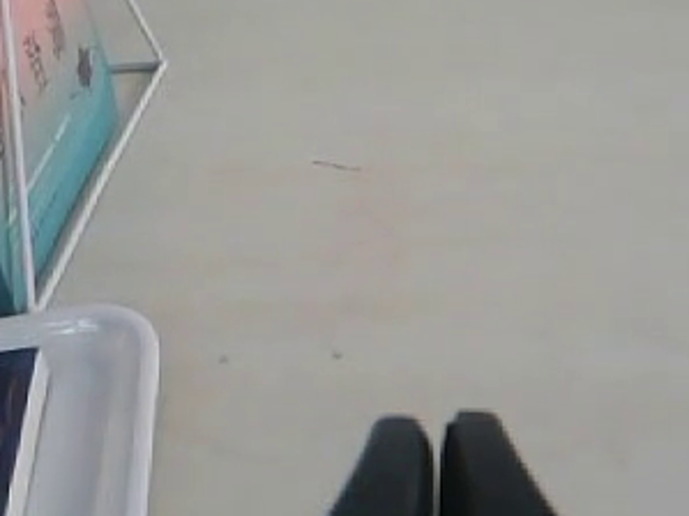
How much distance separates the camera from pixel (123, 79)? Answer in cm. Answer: 57.6
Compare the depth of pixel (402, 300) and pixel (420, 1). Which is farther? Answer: pixel (420, 1)
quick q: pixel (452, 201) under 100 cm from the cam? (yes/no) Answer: yes
